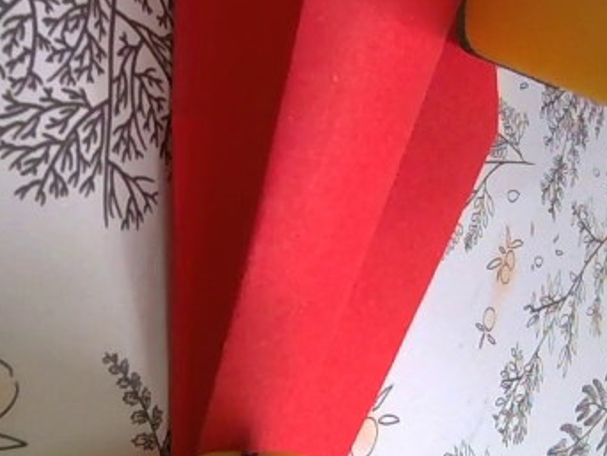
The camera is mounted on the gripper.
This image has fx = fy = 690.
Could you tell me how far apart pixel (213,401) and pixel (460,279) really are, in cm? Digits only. 7.9
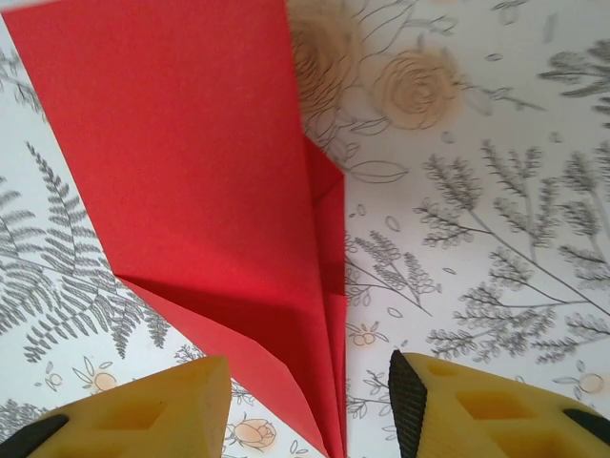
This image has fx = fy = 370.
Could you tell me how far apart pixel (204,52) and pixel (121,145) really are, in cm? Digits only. 4.6
